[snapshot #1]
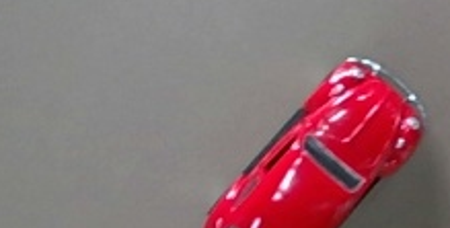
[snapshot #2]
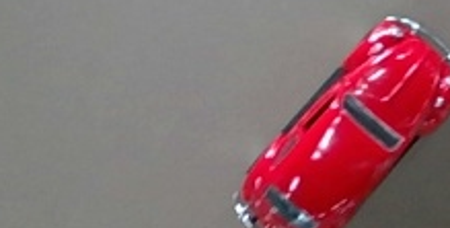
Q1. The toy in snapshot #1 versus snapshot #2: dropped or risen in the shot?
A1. dropped

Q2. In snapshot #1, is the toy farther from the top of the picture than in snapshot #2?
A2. yes

